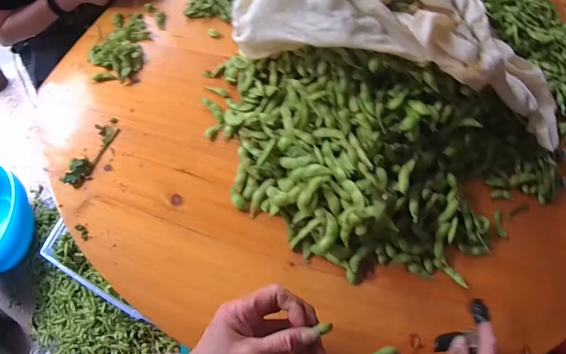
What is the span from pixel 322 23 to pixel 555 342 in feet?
1.659

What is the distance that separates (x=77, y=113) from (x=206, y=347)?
1.361ft

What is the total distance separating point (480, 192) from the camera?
46.0cm

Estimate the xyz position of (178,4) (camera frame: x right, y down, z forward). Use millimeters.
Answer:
(-201, -326, 638)

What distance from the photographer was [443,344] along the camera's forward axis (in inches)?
13.08

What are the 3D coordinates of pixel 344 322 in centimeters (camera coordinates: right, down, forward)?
(6.9, 16.4, 39.4)

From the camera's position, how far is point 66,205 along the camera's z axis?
438 millimetres

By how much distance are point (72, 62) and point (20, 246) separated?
792mm

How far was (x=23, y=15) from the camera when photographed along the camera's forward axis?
1.933 ft

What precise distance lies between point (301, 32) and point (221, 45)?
0.756 feet

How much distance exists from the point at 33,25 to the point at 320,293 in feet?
2.492

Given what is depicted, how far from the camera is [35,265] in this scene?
108.3 cm

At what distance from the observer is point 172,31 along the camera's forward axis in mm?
601

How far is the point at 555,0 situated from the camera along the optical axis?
76.8cm

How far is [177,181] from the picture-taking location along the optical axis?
18.12 inches

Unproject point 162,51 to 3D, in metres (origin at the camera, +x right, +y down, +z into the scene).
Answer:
(-0.204, -0.210, 0.581)

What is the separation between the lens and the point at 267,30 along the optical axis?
423 mm

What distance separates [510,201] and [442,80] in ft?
0.667
